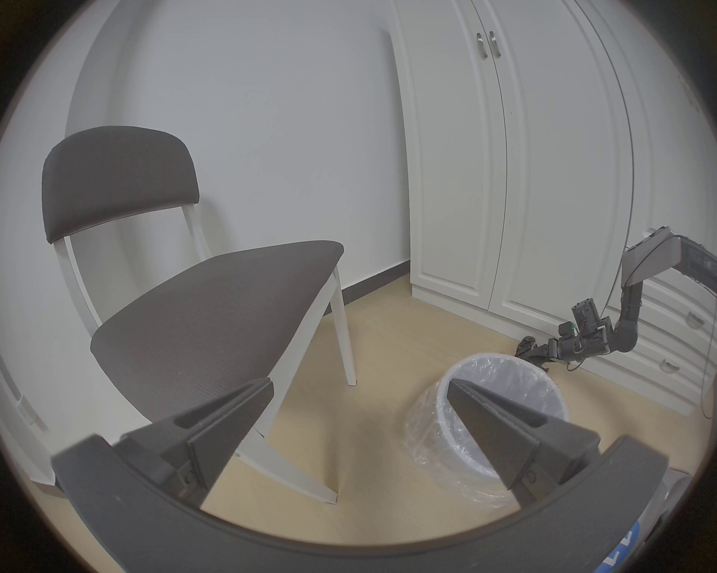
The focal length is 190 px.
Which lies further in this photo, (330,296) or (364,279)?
(364,279)

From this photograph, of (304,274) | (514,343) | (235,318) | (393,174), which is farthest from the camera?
(393,174)

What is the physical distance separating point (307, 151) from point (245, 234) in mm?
390

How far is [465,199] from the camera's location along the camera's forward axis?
59.7 cm

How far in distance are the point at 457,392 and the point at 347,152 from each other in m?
0.917

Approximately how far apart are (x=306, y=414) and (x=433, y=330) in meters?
0.561

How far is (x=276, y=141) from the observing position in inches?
21.75

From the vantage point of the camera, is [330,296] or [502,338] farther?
[502,338]

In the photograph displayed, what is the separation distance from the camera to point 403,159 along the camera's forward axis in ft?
3.054

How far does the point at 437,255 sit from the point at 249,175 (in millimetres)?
783

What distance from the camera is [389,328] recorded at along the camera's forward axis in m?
0.796

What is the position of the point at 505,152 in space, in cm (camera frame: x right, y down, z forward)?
(45.1, -41.6, 42.5)

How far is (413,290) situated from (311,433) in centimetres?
78.4

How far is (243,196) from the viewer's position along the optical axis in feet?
1.820

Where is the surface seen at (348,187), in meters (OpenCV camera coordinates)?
(-0.046, -0.442, 0.791)

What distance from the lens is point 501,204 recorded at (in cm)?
50.5

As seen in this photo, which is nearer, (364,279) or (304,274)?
(304,274)

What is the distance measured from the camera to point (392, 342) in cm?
72.0

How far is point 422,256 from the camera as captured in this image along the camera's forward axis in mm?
843

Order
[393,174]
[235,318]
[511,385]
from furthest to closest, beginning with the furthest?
[393,174] > [511,385] > [235,318]

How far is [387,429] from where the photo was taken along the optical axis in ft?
1.384

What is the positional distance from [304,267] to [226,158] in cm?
57.2

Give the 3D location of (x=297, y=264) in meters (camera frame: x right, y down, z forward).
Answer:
(-0.088, -0.033, 0.269)
